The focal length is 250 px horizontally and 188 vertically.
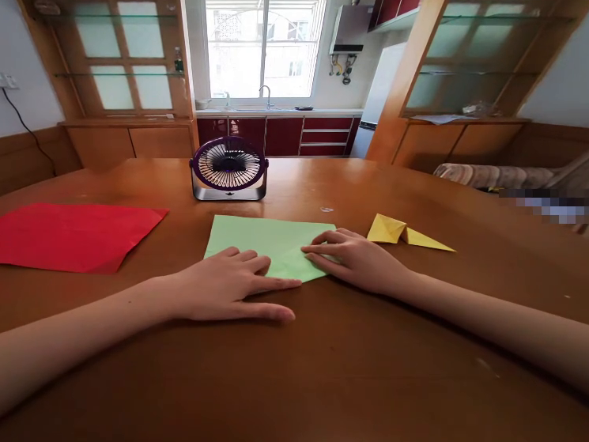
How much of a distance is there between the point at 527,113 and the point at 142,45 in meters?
2.689

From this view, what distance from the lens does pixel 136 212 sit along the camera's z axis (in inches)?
17.30

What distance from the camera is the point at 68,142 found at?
131.5 cm

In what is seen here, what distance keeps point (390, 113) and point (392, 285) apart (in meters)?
2.051

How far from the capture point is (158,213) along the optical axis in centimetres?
44.3

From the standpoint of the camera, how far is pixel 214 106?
9.356 ft

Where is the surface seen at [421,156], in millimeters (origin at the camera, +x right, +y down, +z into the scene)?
(851, -607, 1956)

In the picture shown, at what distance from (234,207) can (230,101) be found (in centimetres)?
318.4

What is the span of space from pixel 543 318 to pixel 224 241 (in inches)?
12.95

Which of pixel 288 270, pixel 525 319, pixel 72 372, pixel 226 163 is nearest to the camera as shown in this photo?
pixel 72 372

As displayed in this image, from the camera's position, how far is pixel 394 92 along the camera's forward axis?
1874 millimetres

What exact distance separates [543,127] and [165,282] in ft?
8.053

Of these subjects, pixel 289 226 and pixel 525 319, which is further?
pixel 289 226

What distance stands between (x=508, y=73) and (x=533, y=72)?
0.127m

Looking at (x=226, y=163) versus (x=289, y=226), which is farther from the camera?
(x=226, y=163)

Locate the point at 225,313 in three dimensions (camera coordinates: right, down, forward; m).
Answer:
(-0.066, 0.116, 0.239)

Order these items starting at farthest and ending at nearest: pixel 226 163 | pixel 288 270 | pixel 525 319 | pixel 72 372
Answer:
pixel 226 163, pixel 288 270, pixel 525 319, pixel 72 372

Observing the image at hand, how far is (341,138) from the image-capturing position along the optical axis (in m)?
3.535

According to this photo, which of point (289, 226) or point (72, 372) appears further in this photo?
point (289, 226)

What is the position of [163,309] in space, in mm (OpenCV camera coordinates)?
(-117, 104, 212)

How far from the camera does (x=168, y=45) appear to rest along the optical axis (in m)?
1.321

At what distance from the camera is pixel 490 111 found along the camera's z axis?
7.403 feet

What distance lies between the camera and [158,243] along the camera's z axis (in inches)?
14.27
